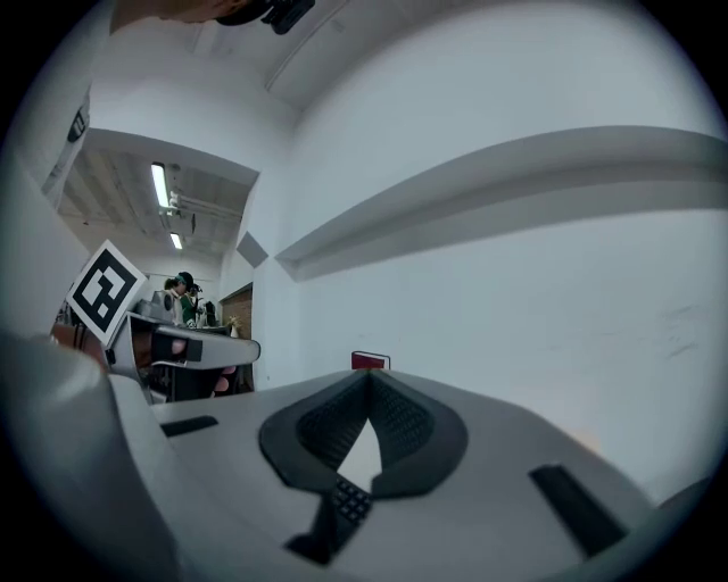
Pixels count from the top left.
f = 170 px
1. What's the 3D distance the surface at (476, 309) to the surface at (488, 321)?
4.4 cm.
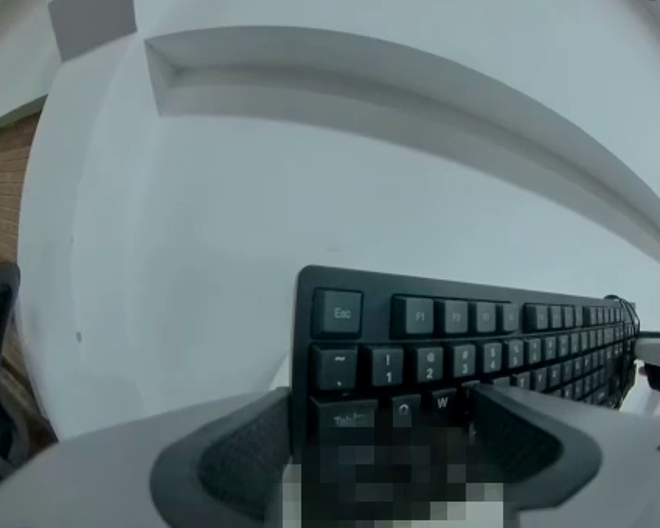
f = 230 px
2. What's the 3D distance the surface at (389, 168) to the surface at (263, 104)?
35.3 cm.
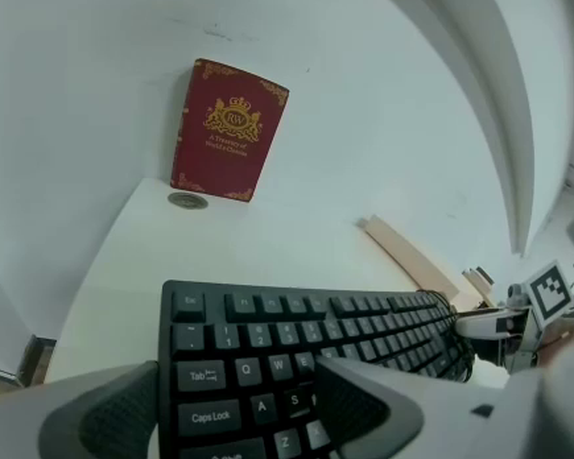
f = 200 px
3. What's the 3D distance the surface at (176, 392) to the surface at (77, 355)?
7.6 cm.
